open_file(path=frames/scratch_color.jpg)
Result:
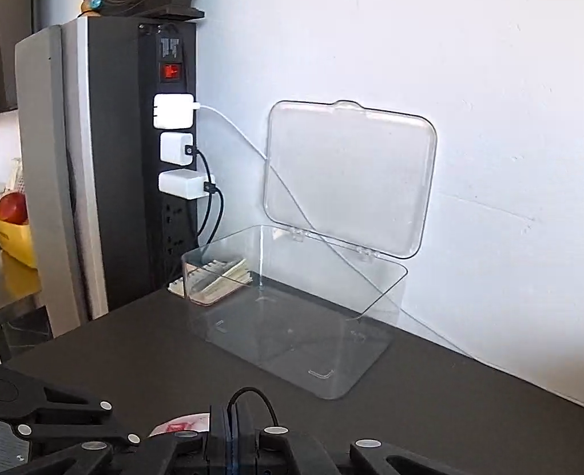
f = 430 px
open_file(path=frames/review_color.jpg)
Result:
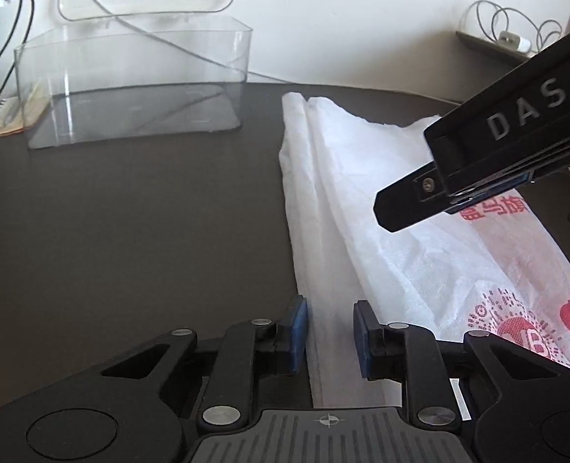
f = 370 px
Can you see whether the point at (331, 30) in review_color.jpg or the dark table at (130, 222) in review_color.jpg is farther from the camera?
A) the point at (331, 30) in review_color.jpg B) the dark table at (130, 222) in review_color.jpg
A)
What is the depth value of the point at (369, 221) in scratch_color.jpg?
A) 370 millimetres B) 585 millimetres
B)
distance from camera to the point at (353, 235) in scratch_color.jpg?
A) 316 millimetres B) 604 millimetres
B)
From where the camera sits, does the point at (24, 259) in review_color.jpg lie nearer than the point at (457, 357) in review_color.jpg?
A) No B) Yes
A)
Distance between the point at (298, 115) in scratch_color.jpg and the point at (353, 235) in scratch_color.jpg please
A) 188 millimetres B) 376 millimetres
A)
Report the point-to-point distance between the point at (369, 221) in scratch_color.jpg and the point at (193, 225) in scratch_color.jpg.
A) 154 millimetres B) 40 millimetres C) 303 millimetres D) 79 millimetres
C)
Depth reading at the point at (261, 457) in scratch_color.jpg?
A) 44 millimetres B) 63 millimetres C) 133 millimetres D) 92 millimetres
D)
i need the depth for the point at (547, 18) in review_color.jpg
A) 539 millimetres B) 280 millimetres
A)
